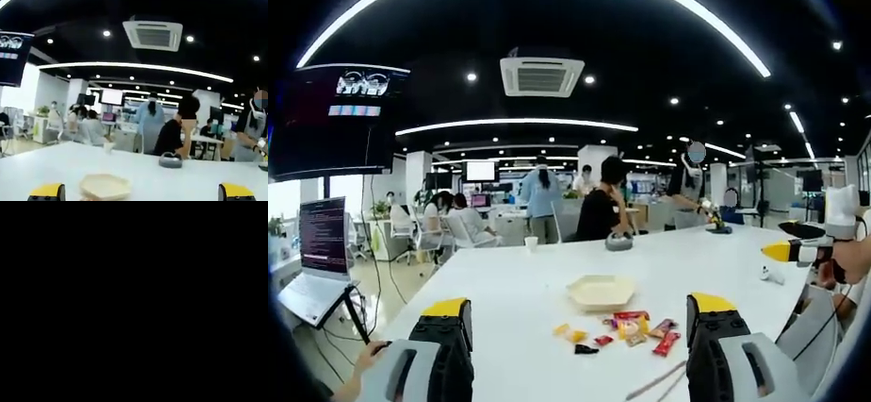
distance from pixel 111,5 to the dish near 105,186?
It's about 2.53 m.
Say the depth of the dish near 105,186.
It's roughly 0.52 m from the lens.
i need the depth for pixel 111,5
Its depth is about 2.04 m.
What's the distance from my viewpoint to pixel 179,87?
I'd estimate 5.66 m.
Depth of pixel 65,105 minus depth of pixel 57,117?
I'd say 2.98 m.
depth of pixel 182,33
2.59 m from the camera.
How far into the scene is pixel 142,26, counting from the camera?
Somewhere near 2.15 m.
